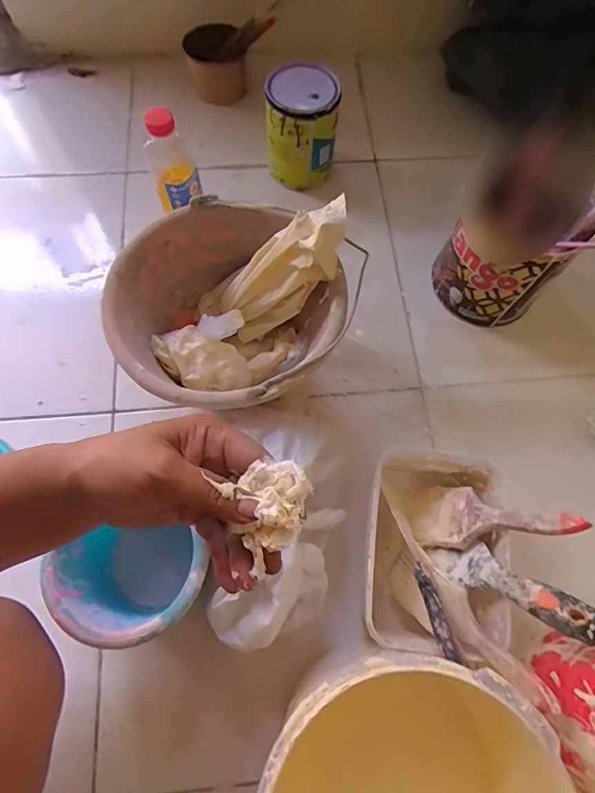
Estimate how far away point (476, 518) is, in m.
0.444
